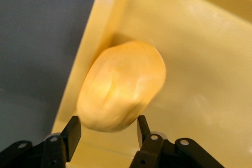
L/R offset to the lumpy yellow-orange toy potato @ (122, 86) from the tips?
Right 0.5 inches.
